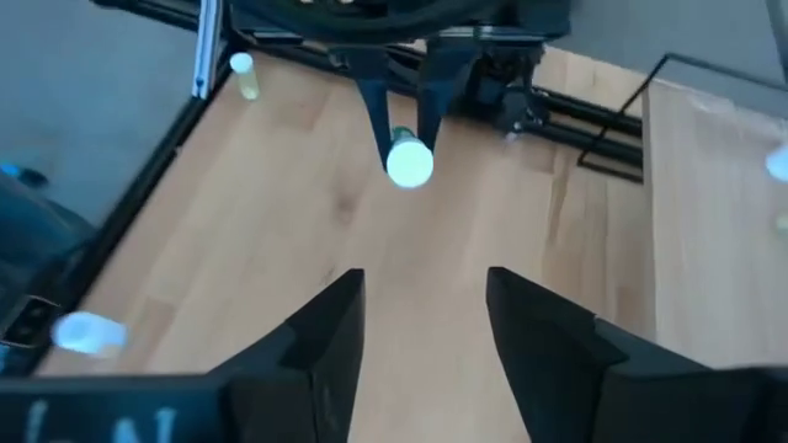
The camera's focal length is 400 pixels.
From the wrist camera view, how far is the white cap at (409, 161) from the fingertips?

About 13.3 centimeters.

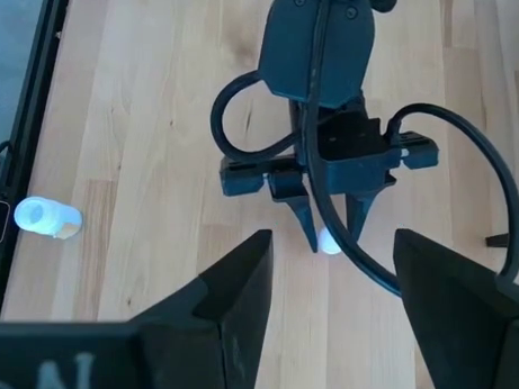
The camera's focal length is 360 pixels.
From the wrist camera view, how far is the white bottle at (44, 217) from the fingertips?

About 33.0 centimeters.

